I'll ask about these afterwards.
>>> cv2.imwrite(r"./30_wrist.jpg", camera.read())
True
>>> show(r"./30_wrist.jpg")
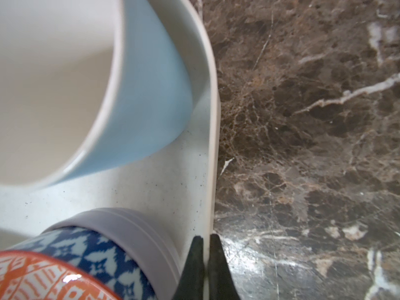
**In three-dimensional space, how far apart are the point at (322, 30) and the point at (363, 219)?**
138mm.

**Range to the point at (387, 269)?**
125mm.

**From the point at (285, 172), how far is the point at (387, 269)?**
103mm.

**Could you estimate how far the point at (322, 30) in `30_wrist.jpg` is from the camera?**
119mm.

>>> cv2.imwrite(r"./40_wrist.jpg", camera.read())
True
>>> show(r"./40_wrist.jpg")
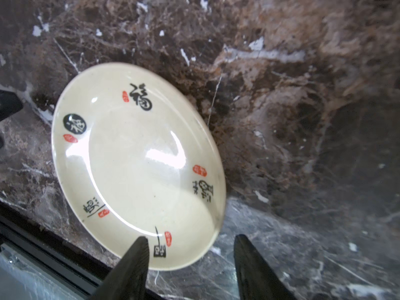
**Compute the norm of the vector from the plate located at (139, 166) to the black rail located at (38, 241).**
234mm.

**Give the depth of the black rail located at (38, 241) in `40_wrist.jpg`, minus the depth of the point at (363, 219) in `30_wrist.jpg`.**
104mm.

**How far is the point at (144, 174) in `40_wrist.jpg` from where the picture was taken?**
134mm.

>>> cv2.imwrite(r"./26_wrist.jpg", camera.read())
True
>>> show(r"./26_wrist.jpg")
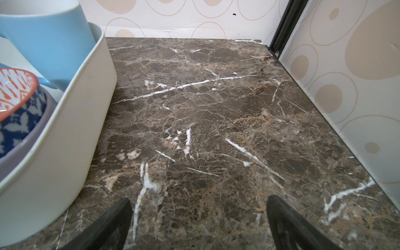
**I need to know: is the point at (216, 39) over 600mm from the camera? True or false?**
False.

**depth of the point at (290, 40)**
390mm.

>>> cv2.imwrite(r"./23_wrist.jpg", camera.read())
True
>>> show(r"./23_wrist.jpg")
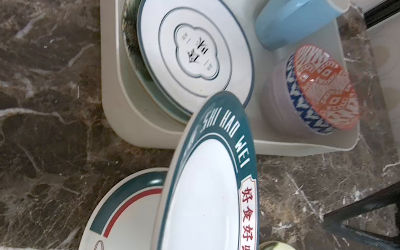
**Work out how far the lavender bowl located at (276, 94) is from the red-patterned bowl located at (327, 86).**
100mm.

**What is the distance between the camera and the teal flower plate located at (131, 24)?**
285mm.

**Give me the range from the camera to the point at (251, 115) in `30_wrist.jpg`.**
137mm.

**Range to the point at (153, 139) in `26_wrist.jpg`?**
191mm.

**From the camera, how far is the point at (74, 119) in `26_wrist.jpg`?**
128mm.

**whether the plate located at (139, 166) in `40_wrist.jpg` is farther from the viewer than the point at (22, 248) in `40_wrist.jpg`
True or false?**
False.

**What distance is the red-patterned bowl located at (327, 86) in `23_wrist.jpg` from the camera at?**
423mm.

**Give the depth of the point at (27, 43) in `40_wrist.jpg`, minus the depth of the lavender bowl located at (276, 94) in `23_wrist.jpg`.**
-227mm.

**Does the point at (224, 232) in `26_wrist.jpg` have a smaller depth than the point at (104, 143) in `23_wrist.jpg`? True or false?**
True.

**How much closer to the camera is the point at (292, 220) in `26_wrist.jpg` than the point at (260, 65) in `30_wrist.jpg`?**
61mm.

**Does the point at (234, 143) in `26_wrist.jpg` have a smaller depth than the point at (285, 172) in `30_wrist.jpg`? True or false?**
False.

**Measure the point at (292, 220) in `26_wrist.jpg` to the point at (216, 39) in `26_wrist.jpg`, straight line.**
405mm.

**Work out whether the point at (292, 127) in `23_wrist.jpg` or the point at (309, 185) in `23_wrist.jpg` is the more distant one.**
The point at (309, 185) in `23_wrist.jpg`.

